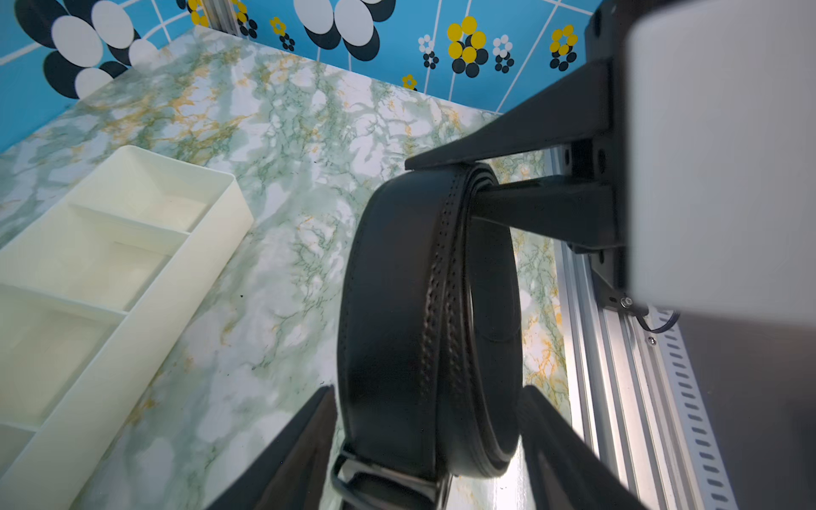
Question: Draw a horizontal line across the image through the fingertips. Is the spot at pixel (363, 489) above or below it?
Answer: below

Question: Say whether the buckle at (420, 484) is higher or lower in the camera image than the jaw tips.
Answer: lower

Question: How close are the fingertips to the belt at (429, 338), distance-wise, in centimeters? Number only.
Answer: 2

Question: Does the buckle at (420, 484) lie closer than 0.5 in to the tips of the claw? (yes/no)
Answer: no

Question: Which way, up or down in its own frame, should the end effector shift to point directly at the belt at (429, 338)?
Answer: up

